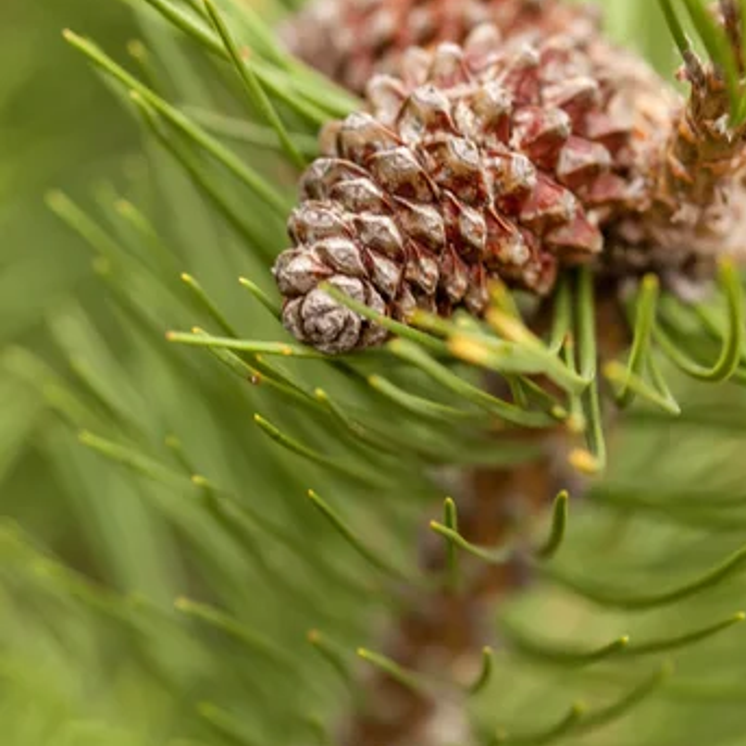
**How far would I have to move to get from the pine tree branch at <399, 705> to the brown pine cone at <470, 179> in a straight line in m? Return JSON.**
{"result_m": 0.086}

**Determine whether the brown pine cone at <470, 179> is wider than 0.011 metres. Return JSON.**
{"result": true}

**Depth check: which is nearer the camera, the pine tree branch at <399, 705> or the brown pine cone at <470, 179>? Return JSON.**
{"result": "brown pine cone"}

